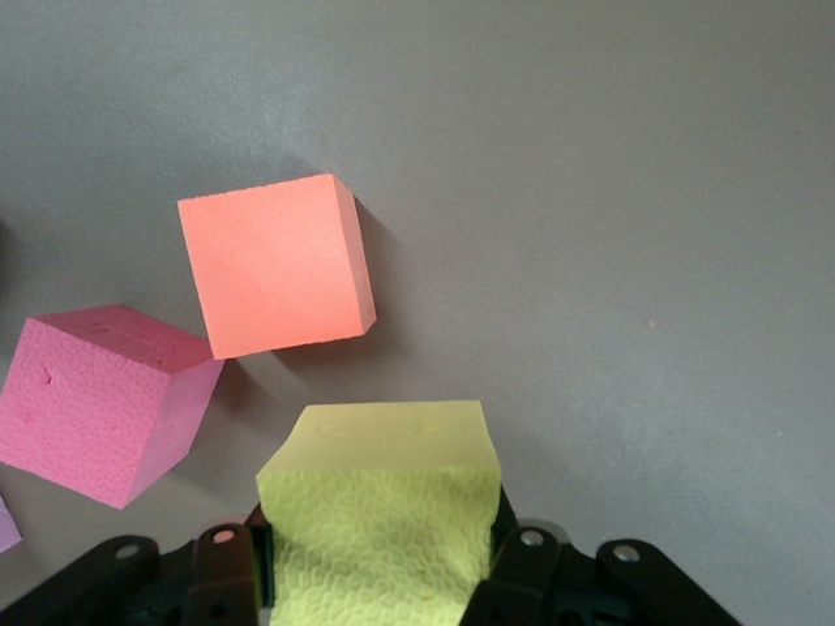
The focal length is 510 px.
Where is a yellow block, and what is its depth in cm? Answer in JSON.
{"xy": [380, 515], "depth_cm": 12.2}
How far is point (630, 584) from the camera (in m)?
0.10
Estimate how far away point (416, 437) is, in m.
0.14
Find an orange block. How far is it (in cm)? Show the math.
Location: (277, 265)
Opposite edges: (263, 186), (293, 346)
Apparent size = √((293 − 263)² + (346 − 186)²) = 163 px
Real size ≈ 6.1 cm
Distance = focal length × real size ÷ apparent size = 510 × 6.1 ÷ 163 = 19.1 cm
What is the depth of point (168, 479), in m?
0.26
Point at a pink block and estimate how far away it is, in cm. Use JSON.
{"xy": [106, 398], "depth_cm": 19.5}
